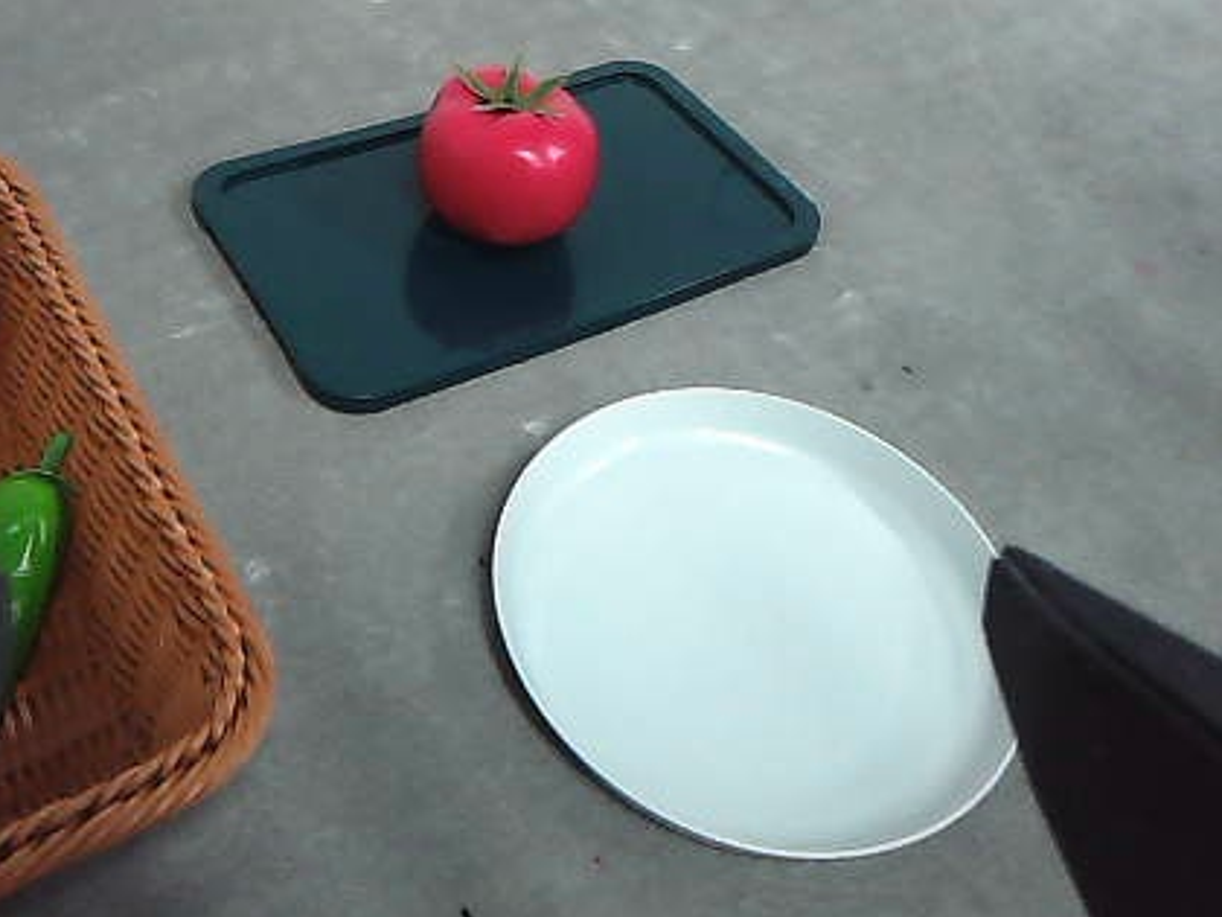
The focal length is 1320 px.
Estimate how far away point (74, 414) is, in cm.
44.8
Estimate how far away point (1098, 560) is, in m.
0.508
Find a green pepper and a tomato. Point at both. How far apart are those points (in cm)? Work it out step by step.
Green pepper: pixel (21, 522), depth ≈ 41.8 cm
Tomato: pixel (504, 144), depth ≈ 55.5 cm
Difference across the image ≈ 20.2 cm
Depth difference = 55.5 − 41.8 = 13.7 cm
Straight-line distance = √(difference across the image² + depth difference²) = √(20.2² + 13.7²) = 24.4 cm
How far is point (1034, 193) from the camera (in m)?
0.678
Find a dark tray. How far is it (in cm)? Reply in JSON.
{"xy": [388, 310], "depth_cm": 56.2}
